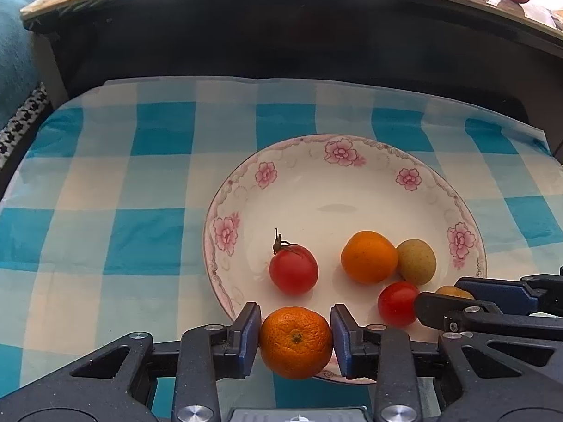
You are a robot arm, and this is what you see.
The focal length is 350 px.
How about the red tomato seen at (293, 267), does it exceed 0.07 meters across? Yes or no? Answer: No
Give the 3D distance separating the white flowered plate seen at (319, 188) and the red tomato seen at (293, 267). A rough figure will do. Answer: 0.08 meters
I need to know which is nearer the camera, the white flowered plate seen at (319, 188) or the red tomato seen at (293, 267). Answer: The red tomato
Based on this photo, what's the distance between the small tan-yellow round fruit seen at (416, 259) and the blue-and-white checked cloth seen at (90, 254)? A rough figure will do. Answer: 0.22 meters
